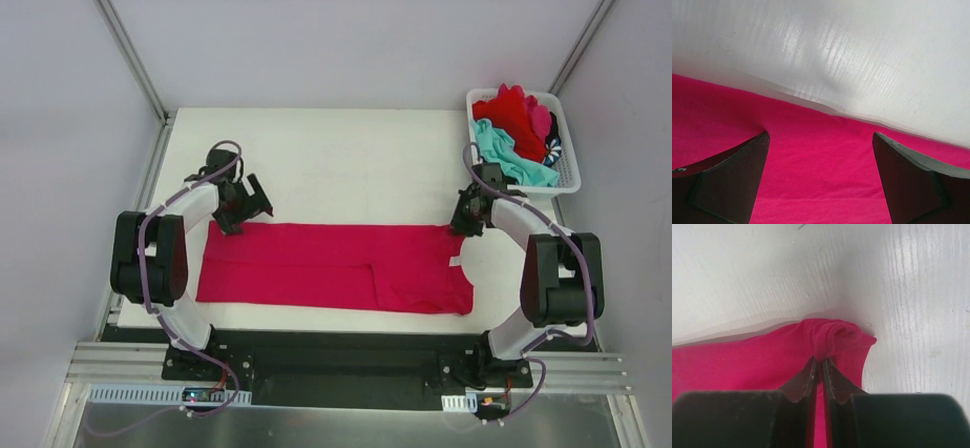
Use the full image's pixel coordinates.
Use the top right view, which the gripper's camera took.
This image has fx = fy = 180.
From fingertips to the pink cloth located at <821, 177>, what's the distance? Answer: 8.1 cm
